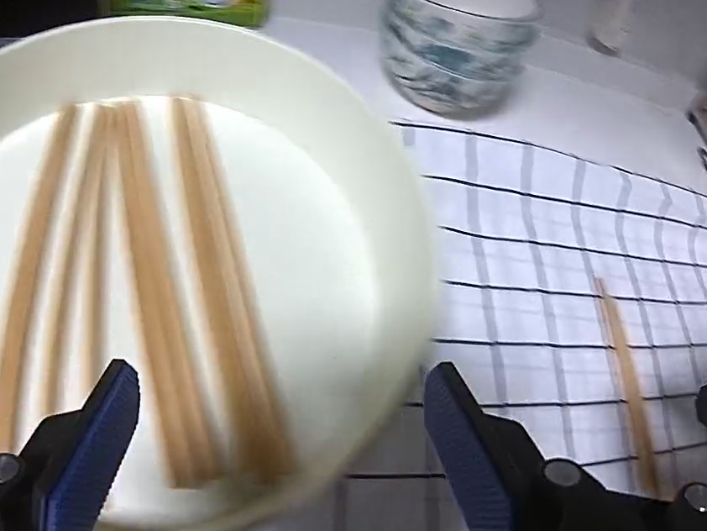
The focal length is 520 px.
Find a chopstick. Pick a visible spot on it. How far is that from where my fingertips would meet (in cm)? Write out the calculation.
Where the fingertips would meet: pixel (281, 371), depth ≈ 13.1 cm
Chopstick: pixel (224, 277), depth ≈ 26.2 cm
Forward = object depth - fingertip depth = 26.2 - 13.1 = 13.1 cm
Right of the fingertips ≈ -3.0 cm
Down from the fingertips ≈ -1.4 cm
Total distance = √(forward² + right² + down²) = √(13.1² + (-3.0)² + (-1.4)²) = 13.5 cm
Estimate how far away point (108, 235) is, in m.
0.27
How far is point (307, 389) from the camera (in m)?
0.23
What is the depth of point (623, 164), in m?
0.41
